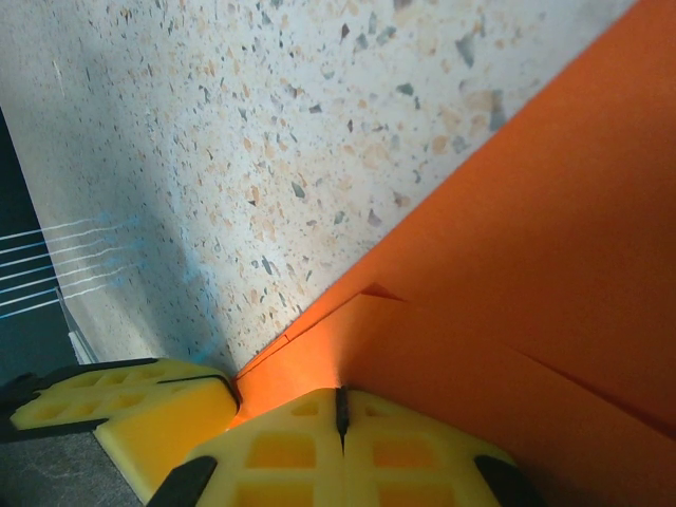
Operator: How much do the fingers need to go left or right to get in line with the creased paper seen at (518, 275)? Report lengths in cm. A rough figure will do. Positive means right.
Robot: 2
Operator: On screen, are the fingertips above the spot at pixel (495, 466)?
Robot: yes
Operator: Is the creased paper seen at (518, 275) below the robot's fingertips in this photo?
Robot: no
